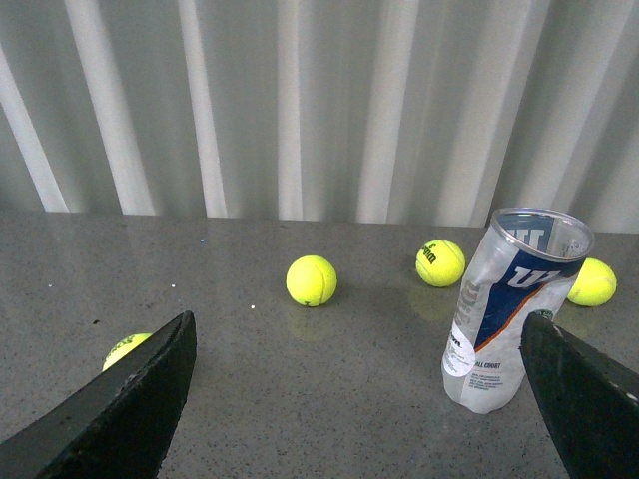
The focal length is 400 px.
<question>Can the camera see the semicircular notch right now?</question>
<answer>No</answer>
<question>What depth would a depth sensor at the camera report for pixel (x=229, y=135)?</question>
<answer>About 66.3 cm from the camera.</answer>
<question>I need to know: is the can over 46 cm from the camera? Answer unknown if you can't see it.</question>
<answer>No</answer>
